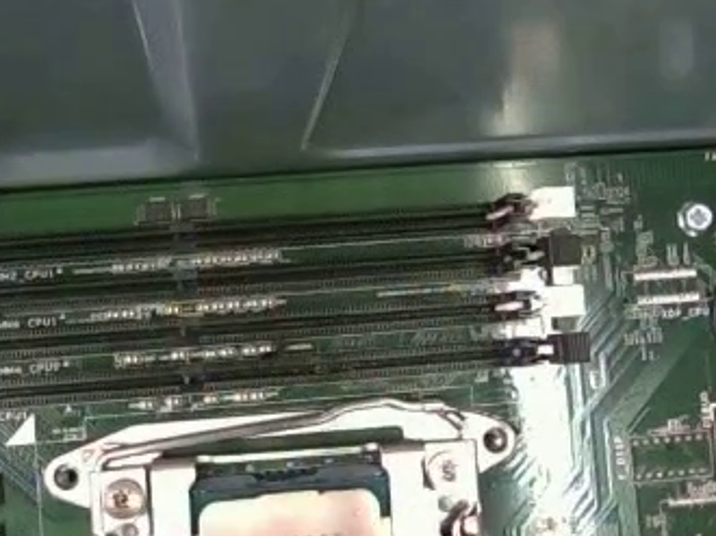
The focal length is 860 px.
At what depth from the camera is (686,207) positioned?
0.208 metres

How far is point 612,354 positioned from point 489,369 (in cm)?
2.9

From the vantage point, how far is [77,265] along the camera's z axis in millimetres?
185

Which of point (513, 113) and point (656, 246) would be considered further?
point (656, 246)

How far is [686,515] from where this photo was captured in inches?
7.88

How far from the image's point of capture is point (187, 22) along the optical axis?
0.115 meters

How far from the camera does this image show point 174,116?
0.507 ft

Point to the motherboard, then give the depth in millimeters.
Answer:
(678, 474), 201 millimeters

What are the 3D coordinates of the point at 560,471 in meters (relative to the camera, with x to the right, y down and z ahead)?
(0.046, 0.046, 0.197)

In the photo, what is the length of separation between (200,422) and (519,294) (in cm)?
7.5

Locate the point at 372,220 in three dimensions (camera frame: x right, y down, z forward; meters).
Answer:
(0.003, -0.010, 0.195)

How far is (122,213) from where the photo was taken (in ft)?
0.617

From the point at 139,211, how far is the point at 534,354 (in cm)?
9.2

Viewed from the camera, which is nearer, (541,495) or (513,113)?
(513,113)

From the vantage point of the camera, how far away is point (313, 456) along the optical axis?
18.3 cm

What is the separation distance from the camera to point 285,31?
119mm

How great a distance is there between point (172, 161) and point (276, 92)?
4.5cm

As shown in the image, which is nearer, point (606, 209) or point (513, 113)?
point (513, 113)
